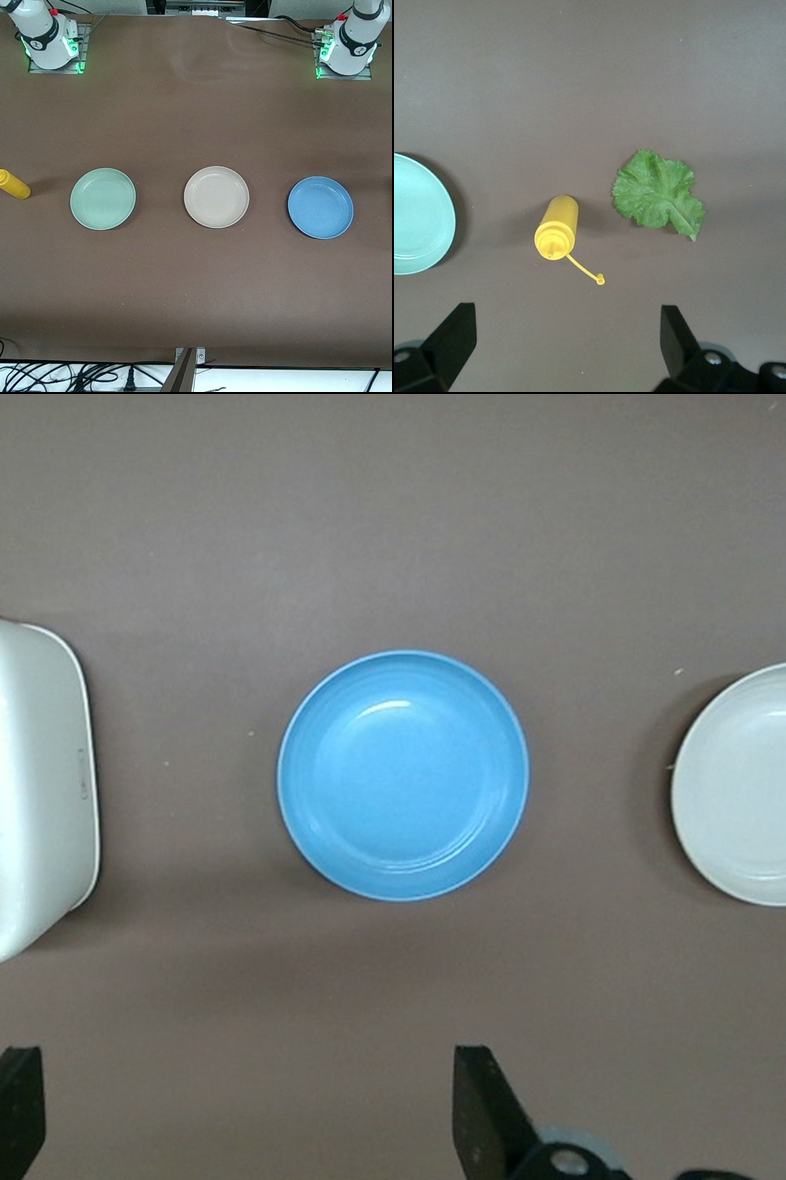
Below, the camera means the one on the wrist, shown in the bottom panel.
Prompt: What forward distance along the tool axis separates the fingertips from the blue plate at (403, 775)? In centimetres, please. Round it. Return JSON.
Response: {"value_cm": 41}

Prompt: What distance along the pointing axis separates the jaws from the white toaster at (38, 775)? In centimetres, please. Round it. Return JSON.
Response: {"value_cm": 28}

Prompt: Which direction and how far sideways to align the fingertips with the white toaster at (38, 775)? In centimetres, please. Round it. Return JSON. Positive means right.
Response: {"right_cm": -15}

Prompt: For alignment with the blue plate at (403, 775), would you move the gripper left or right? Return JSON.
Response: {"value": "right"}

